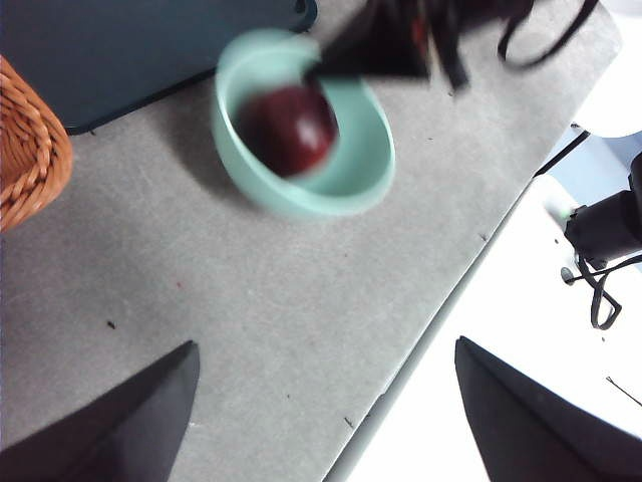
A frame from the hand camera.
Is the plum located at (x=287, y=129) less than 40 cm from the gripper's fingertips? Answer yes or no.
Yes.
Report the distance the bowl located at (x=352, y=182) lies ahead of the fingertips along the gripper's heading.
22.6 cm.
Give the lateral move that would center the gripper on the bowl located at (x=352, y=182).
Right: 1.7 cm.
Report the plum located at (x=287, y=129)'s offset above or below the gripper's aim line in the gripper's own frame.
Up: 3.7 cm.
